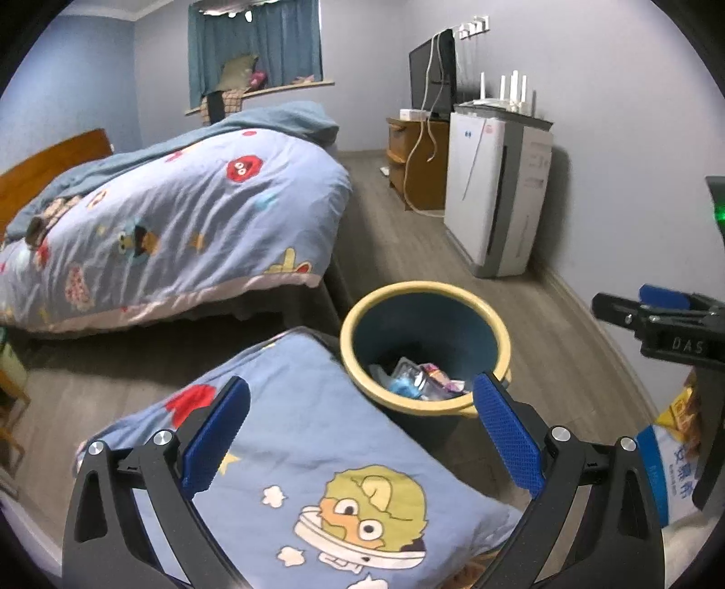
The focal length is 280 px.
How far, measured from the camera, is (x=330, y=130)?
0.612 metres

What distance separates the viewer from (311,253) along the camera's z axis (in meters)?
0.417

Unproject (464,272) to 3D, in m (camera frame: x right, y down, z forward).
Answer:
(0.380, -0.099, 0.995)

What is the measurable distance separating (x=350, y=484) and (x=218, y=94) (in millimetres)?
3309

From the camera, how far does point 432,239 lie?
1.203 m

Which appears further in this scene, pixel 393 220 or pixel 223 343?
pixel 393 220

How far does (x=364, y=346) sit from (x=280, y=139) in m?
0.493

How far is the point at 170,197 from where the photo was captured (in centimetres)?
47.0

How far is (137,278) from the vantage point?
51.0 cm

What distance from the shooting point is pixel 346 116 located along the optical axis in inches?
97.48

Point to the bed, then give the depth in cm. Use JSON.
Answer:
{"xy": [181, 218], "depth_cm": 47.9}

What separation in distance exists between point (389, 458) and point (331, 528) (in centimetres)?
11.2

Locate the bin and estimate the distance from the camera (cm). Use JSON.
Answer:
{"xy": [349, 335], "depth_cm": 41.6}

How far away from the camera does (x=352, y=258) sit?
1.093 meters

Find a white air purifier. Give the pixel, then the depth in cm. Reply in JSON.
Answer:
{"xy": [496, 200], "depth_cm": 77.4}

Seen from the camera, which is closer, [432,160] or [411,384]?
[411,384]

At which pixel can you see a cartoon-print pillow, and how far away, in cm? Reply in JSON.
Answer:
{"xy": [317, 476], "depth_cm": 28.0}

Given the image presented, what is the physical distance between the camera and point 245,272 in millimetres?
443

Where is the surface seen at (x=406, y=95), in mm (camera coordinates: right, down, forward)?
(463, -2148, 2343)

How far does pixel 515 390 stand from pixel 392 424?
44.2cm

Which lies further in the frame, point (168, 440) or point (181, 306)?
point (181, 306)

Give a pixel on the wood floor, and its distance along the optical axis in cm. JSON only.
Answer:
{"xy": [408, 254], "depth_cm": 110.5}
